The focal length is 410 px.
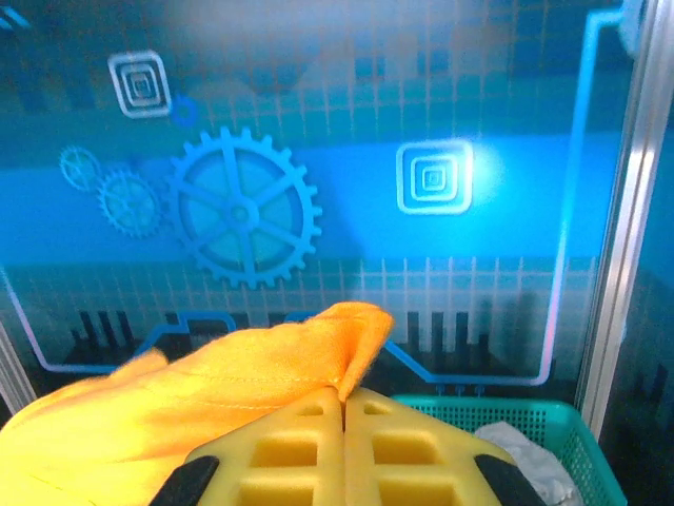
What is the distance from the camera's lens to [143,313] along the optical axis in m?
0.828

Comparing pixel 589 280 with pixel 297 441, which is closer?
pixel 297 441

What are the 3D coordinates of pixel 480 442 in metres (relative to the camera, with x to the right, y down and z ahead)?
(0.023, 0.030, 0.066)

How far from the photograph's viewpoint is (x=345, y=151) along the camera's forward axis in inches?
25.42

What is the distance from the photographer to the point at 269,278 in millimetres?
756

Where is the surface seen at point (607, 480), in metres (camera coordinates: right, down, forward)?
(0.402, 0.334, 0.611)

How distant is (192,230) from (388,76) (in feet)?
1.385

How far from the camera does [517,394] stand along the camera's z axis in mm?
773

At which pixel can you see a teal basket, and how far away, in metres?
[495, 416], 0.779 metres

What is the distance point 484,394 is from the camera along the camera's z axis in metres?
0.785

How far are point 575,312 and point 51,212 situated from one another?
956 mm

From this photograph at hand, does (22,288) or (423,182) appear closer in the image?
(423,182)

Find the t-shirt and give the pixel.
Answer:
(254,373)

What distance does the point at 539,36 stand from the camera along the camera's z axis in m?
0.546

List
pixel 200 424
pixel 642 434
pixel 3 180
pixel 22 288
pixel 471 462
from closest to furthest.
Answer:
pixel 471 462
pixel 200 424
pixel 642 434
pixel 3 180
pixel 22 288

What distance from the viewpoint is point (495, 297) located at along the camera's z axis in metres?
0.703

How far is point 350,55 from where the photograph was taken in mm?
591

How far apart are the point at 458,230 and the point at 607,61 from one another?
0.982ft

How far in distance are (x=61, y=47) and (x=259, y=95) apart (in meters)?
0.324
